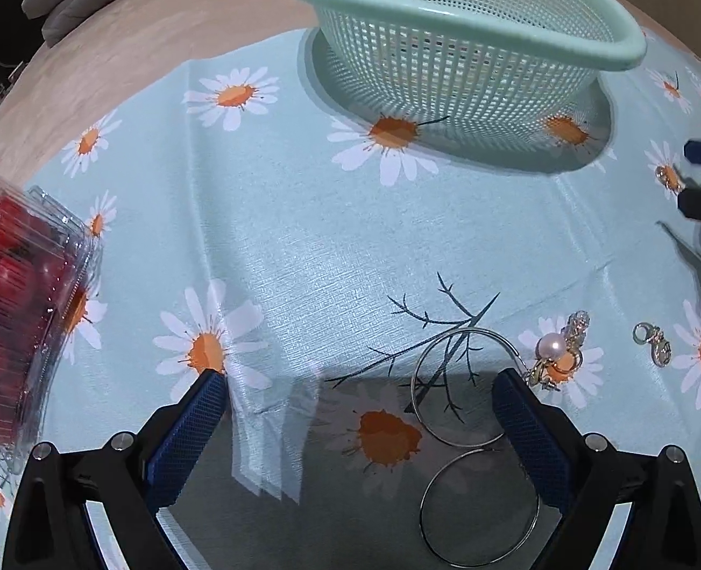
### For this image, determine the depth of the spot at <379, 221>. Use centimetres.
13.2 centimetres

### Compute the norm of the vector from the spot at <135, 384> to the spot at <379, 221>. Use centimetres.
12.6 centimetres

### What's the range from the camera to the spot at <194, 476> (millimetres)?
102 millimetres

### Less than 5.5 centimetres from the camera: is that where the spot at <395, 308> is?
no

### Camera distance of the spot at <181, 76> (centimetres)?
17.3 centimetres

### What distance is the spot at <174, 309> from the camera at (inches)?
5.0 inches

